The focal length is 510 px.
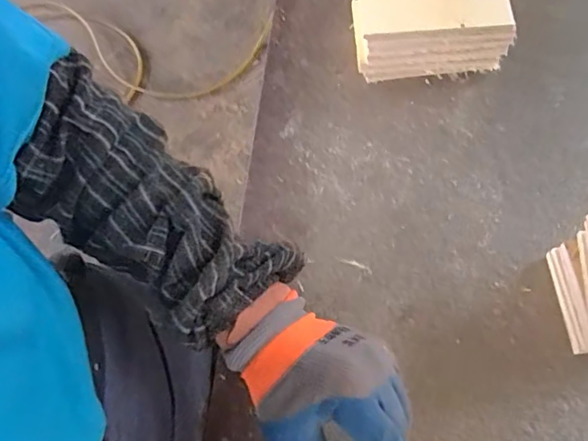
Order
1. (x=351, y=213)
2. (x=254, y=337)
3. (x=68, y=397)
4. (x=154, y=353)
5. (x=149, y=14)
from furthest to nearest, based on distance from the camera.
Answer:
1. (x=149, y=14)
2. (x=351, y=213)
3. (x=154, y=353)
4. (x=254, y=337)
5. (x=68, y=397)

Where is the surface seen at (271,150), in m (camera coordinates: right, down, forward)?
(-0.025, -0.091, 0.685)

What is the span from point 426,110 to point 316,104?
149mm

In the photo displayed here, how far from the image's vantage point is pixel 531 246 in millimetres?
575

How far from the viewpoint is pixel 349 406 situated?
0.316 m

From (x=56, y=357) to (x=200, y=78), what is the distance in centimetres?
170.3

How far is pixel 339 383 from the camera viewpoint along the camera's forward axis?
0.318 meters

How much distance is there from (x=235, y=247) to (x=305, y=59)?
0.446 meters

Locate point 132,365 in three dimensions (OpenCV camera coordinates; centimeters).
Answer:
(-12.4, 11.5, 43.0)

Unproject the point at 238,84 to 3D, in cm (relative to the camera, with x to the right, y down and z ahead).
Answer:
(-16.9, -44.2, 173.6)

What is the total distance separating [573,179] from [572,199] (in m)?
0.033

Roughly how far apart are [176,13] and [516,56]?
59.94 inches

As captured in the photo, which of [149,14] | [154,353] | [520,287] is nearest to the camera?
[154,353]

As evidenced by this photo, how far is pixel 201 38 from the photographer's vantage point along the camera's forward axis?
6.278 feet

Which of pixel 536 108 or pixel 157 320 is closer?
pixel 157 320

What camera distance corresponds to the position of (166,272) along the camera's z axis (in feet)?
1.218

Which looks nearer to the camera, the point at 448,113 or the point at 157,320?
the point at 157,320

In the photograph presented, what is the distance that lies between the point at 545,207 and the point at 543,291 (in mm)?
108

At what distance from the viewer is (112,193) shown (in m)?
0.379

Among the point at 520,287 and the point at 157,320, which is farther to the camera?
the point at 520,287

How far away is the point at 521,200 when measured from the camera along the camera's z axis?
604 millimetres

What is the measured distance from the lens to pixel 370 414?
31.3 centimetres

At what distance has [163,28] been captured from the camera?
194.5cm
